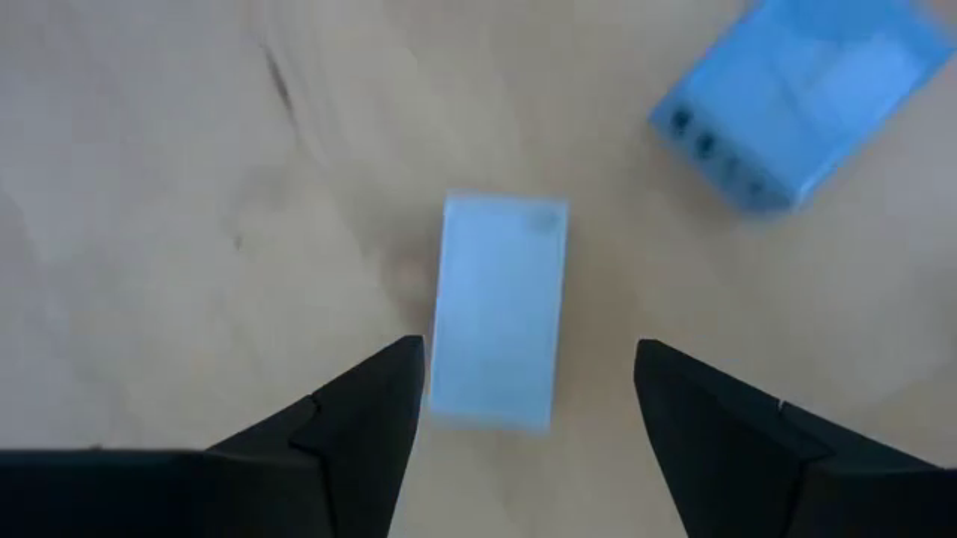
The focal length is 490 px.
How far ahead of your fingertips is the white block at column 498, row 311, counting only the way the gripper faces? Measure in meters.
0.025

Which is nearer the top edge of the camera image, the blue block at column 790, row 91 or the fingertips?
the blue block at column 790, row 91

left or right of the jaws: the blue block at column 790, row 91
right

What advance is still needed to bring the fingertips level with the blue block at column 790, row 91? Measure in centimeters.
3.0

